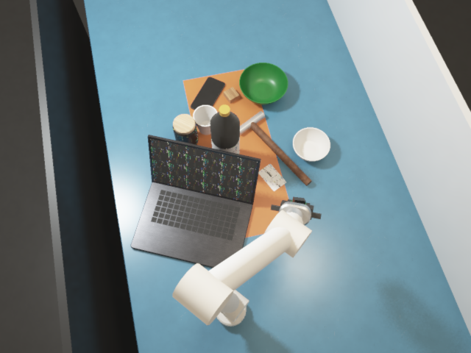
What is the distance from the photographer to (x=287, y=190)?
151.4 cm

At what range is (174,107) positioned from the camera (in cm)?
163.9

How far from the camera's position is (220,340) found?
1328mm

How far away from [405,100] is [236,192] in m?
0.59

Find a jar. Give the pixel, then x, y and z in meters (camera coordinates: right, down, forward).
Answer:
(185,129), at (-0.158, -0.151, 1.471)

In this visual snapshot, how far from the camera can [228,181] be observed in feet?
4.66

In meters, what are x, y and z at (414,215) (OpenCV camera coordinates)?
(0.574, 0.126, 1.480)

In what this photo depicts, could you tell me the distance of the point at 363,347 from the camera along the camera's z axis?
4.337ft

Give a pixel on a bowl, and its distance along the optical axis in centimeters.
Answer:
(263, 83), 167.5 centimeters

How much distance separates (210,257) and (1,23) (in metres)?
2.11

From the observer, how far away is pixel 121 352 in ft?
4.83

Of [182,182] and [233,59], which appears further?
[233,59]

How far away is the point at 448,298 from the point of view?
1.38 meters

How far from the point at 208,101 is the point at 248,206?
0.42 metres

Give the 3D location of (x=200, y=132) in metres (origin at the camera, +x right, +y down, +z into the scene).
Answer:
(-0.120, -0.153, 1.588)

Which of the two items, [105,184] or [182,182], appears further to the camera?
[105,184]

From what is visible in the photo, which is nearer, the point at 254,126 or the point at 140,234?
the point at 140,234

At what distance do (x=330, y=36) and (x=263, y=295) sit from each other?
101.1 centimetres

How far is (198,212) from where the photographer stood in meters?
1.47
